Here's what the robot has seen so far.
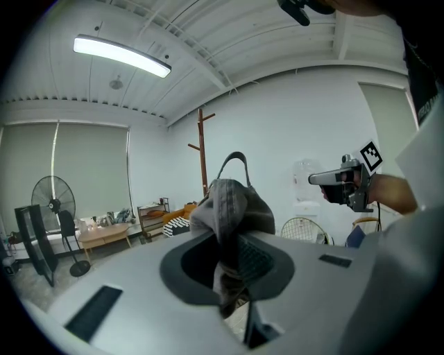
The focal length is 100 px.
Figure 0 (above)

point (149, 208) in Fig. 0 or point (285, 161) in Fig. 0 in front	point (285, 161) in Fig. 0
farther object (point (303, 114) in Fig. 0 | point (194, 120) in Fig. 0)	point (194, 120) in Fig. 0
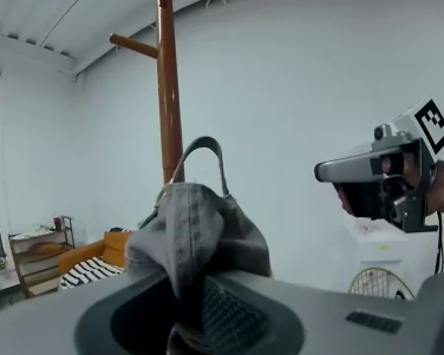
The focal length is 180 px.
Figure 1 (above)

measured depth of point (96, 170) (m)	1.72
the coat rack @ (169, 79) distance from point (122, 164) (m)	1.63
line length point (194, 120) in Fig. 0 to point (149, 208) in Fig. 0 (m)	2.23
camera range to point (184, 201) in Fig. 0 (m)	2.41
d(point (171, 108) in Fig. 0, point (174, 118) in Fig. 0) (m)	0.27
